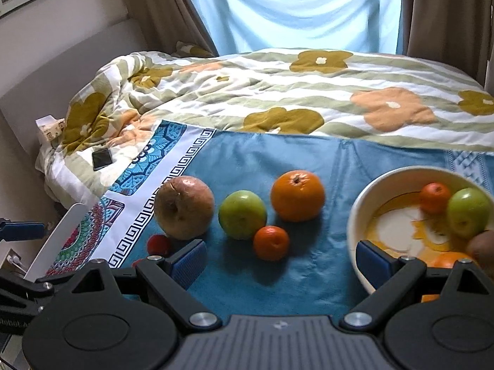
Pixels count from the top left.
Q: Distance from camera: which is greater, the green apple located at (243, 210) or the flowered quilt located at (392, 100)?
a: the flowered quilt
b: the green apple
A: a
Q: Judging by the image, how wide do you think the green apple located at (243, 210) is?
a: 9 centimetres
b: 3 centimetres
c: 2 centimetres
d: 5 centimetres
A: d
